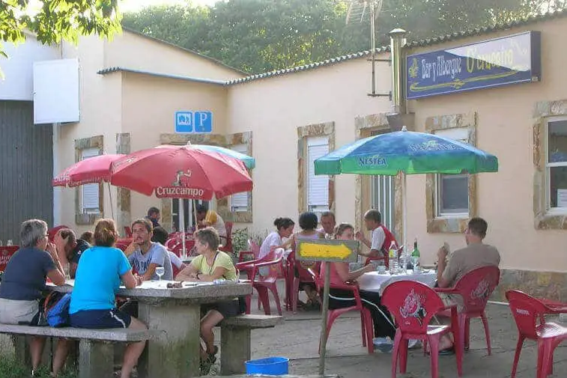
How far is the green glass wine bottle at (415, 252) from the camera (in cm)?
1076.6
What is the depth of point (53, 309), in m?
8.383
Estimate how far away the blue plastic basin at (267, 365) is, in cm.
689.1
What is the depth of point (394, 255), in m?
10.414
